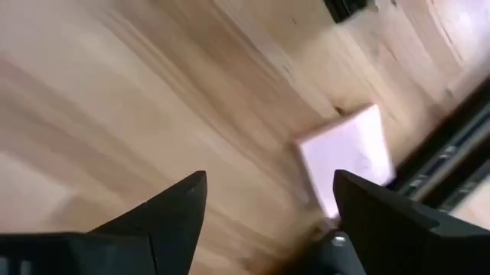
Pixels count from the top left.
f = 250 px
<question>How much left-right adjustment before the fingers are lined up with the pink notepad in cm? A rough figure will do.</question>
<answer>Right by 7 cm.</answer>
<question>How much reach is still needed along the approach axis to get level with the pink notepad in cm? A rough figure will do.</question>
<answer>10 cm.</answer>
